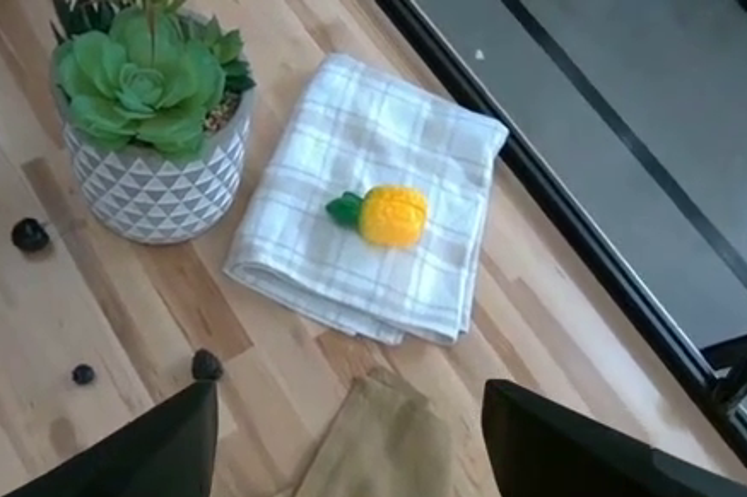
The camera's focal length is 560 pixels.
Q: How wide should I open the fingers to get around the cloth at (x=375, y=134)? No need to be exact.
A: 20 centimeters
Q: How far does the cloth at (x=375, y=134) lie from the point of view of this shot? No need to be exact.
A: 51 centimeters
